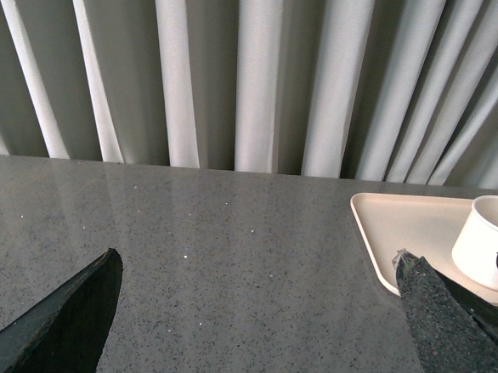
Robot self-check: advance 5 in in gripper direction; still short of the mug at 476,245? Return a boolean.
true
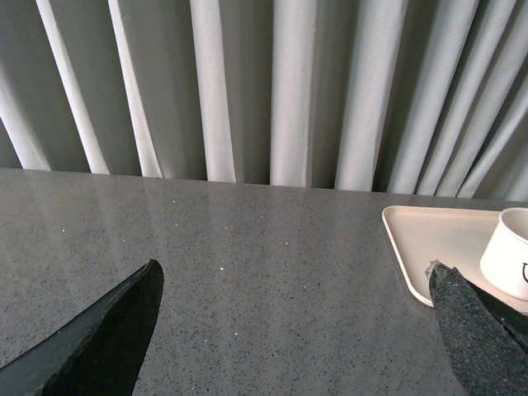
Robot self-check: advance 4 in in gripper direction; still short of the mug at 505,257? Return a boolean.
true
